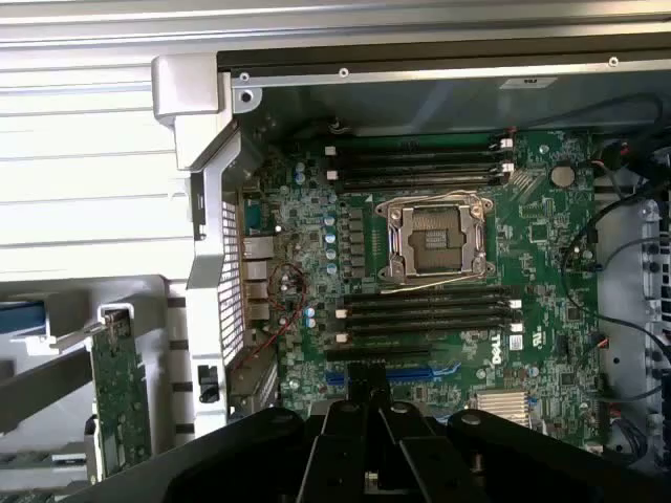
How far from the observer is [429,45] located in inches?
8.14

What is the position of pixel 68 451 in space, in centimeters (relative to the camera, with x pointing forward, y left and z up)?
(35.7, 23.3, -17.1)

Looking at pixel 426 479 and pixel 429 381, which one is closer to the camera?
pixel 426 479

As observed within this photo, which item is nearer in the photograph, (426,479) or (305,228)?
(426,479)

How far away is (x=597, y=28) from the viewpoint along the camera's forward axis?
35.7cm

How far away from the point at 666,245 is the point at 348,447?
0.381 metres

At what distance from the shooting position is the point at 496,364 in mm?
362

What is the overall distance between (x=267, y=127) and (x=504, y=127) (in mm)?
197

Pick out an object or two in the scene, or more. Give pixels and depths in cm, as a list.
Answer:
- square socket (438, 240): 35.7 cm

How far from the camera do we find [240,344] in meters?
0.315

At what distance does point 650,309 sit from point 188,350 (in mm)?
414

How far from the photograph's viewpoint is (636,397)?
0.358 m

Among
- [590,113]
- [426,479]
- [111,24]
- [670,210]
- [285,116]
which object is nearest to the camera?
[426,479]

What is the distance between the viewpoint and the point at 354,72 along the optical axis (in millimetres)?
207

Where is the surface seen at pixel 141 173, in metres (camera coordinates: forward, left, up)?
(0.374, 0.177, 0.076)

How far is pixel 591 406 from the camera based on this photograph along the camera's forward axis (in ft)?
1.194

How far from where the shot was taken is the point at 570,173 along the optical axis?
355 millimetres

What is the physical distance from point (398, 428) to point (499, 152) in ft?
1.004
